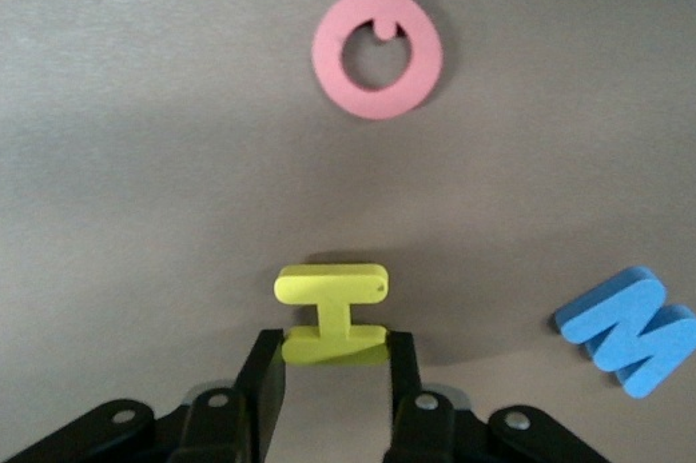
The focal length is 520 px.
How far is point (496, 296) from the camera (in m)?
0.16
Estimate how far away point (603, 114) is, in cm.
14.0
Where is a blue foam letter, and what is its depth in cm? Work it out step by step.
Position in the image: (637, 338)
Opposite edges: (594, 361), (664, 291)
Size in the image = √((664 - 594)² + (361 - 291)²) = 99 px
True size ≈ 3.0 cm
Depth = focal length · true size / size in the image = 520 · 3.0 / 99 = 15.8 cm
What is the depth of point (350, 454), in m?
0.18
